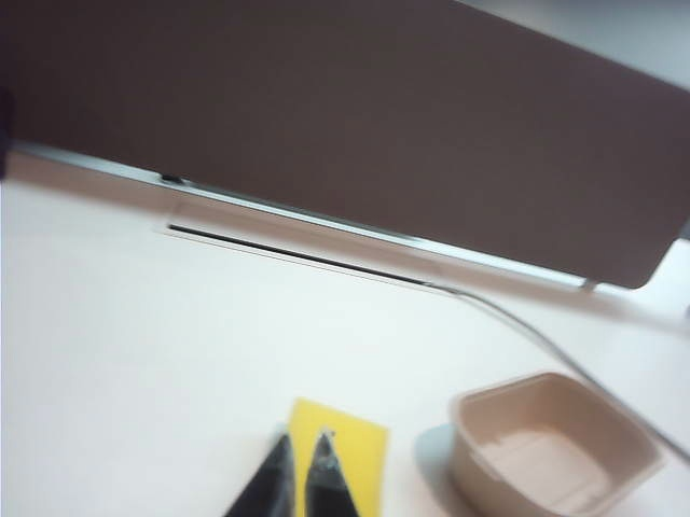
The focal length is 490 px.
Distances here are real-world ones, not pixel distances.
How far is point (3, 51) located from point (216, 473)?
22.35 inches

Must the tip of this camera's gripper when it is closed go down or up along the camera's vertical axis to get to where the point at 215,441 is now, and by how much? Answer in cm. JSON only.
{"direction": "down", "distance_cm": 7.9}

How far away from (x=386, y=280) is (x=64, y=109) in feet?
1.495

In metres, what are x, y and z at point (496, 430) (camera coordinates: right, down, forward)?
(0.118, 0.141, 0.407)

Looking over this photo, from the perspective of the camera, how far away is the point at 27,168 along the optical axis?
59.8cm

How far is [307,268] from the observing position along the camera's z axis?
58.6 centimetres

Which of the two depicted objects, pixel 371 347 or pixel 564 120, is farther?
pixel 564 120

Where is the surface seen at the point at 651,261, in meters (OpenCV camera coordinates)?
(0.490, 0.002, 0.811)

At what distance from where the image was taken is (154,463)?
289mm

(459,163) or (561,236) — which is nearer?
(459,163)

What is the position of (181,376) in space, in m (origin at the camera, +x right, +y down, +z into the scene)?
(-0.127, 0.086, 0.360)

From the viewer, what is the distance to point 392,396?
416 mm

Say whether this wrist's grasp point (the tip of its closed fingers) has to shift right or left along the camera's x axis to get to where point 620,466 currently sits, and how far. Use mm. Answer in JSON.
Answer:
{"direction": "right", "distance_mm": 222}

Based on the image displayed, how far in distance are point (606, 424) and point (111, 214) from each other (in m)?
0.542

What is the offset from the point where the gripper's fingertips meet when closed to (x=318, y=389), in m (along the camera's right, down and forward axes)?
(-0.019, 0.067, 0.300)

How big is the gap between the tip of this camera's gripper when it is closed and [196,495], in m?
0.223

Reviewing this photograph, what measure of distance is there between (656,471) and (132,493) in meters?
0.356

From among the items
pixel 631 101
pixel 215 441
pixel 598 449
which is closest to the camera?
pixel 215 441

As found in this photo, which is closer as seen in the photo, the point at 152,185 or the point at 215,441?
the point at 215,441

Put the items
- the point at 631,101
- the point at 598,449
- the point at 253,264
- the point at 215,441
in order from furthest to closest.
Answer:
1. the point at 631,101
2. the point at 253,264
3. the point at 598,449
4. the point at 215,441

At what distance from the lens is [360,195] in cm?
70.3

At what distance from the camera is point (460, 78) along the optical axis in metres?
0.634

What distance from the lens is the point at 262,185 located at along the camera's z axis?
686mm

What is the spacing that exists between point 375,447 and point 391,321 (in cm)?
22.9

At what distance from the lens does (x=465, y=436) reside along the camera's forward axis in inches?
12.67

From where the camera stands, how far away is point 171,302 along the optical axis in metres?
0.440

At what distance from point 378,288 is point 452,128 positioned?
0.245m
